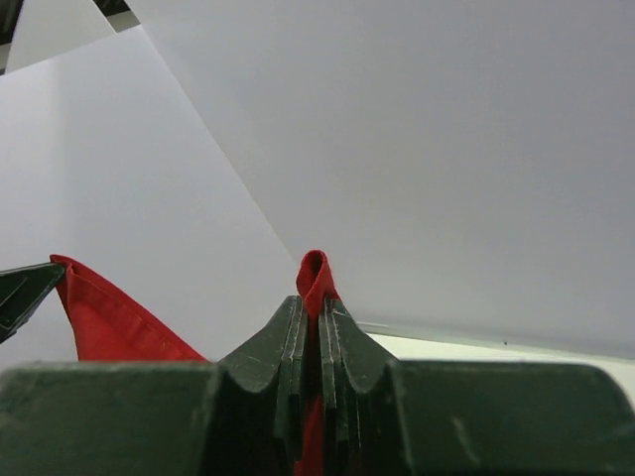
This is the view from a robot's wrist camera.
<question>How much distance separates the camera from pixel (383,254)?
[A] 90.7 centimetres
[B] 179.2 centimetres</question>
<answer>A</answer>
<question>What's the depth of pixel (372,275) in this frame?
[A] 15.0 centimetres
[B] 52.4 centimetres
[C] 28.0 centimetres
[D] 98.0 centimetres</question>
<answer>D</answer>
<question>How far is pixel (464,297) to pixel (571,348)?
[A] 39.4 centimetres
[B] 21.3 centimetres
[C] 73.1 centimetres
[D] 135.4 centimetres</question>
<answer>B</answer>
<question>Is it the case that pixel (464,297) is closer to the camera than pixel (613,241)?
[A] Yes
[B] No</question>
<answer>B</answer>
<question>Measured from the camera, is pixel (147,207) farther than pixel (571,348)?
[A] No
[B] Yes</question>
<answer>B</answer>
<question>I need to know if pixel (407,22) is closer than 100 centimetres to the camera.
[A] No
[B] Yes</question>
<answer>B</answer>
